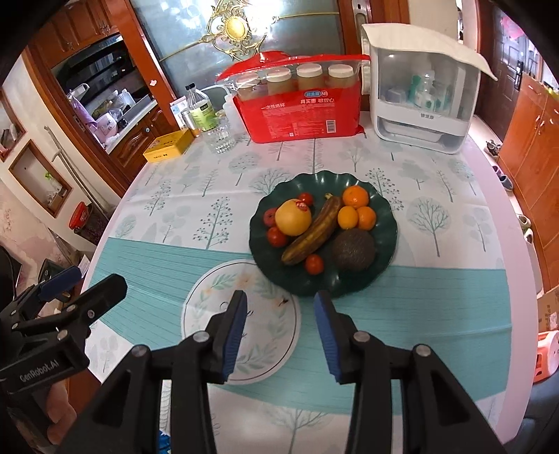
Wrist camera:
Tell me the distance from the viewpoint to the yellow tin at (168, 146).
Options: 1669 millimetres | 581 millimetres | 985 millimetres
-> 581 millimetres
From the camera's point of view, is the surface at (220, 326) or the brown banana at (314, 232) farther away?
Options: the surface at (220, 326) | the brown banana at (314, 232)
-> the brown banana at (314, 232)
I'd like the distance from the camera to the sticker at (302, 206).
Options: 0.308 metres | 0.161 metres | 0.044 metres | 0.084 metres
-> 0.308 metres
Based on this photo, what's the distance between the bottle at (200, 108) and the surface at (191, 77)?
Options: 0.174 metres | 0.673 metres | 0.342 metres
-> 0.174 metres
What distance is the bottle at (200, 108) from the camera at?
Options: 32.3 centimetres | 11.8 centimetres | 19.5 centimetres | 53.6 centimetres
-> 53.6 centimetres
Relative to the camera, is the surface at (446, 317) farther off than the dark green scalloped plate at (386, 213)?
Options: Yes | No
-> No
